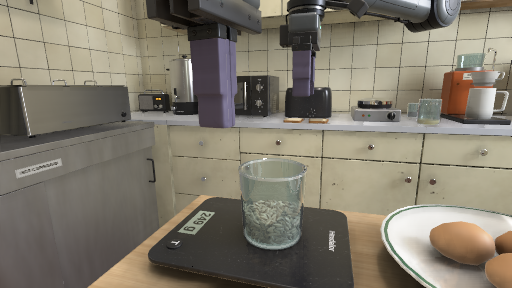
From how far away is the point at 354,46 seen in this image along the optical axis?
179.7 centimetres

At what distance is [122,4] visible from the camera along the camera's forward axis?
2.06 meters

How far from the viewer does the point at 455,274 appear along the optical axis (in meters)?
0.26

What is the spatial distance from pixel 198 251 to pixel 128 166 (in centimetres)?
130.1

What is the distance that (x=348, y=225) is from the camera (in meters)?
0.38

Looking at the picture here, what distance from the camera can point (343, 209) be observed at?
1.46 meters

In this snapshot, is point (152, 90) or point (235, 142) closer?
point (235, 142)

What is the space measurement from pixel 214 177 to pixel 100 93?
78.6cm

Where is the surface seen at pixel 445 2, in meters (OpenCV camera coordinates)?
(0.409, -0.306, 0.562)

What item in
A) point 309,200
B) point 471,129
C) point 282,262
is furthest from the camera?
point 309,200

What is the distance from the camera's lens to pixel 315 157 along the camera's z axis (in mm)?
1456

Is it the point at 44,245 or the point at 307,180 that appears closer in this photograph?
the point at 44,245

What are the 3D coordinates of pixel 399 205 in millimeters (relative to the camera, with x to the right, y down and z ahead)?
(757, 324, 1373)

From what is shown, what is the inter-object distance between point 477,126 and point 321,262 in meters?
1.40

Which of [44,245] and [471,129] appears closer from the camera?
[44,245]

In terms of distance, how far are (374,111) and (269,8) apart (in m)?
0.88

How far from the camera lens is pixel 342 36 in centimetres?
180.5

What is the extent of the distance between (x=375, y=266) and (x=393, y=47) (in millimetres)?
1818

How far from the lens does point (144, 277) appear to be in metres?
0.28

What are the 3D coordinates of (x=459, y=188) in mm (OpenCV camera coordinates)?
(999, 218, 1278)

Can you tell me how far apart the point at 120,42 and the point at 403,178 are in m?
2.20

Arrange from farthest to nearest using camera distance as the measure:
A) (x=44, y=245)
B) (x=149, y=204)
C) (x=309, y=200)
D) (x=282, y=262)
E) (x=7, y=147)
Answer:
1. (x=149, y=204)
2. (x=309, y=200)
3. (x=44, y=245)
4. (x=7, y=147)
5. (x=282, y=262)

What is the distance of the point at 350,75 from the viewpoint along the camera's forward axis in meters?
1.84
